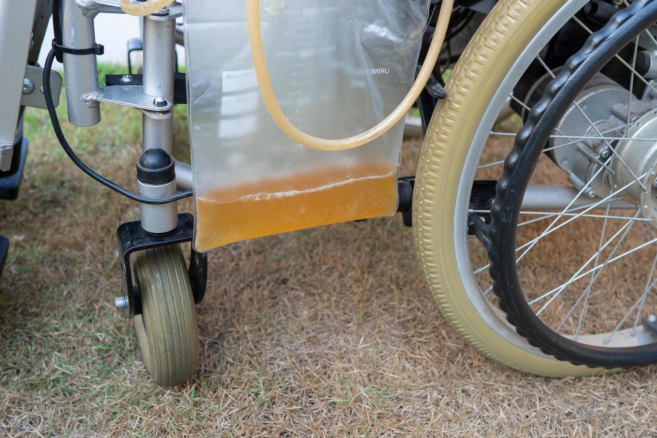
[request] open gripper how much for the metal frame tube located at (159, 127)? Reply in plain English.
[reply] 1.1 inches
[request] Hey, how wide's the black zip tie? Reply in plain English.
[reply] Around 0.2 inches, I'd say.
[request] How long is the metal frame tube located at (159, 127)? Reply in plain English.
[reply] It comes to about 8.3 inches.
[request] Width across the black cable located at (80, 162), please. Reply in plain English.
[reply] That'd be about 0.2 inches.
